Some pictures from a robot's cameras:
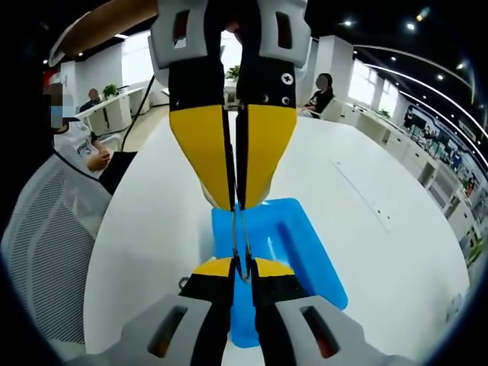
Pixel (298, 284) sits 6.9 cm from the camera.
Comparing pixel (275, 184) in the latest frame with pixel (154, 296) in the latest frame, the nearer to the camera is pixel (154, 296) in the latest frame.
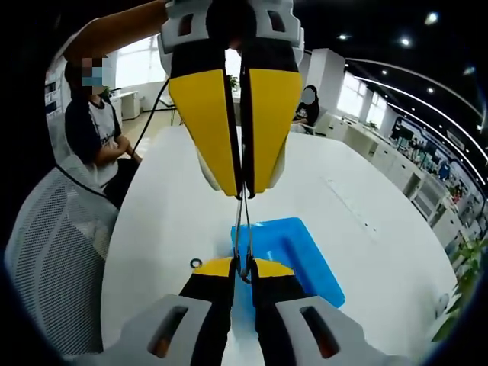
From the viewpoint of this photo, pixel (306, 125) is 206.7 cm away.
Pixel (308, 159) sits 60.6 cm from the camera.
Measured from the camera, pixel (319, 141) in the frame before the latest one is 55.1 cm away.
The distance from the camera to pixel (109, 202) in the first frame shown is 25.2 cm.
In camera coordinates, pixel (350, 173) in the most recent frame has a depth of 59.1 cm.
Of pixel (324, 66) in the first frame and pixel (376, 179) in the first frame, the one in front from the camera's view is pixel (376, 179) in the first frame.
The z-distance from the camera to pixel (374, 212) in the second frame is 39.7 cm.
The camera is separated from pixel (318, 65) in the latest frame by 293.4 cm.
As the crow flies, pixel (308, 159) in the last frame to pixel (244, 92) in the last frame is 61.4 cm.
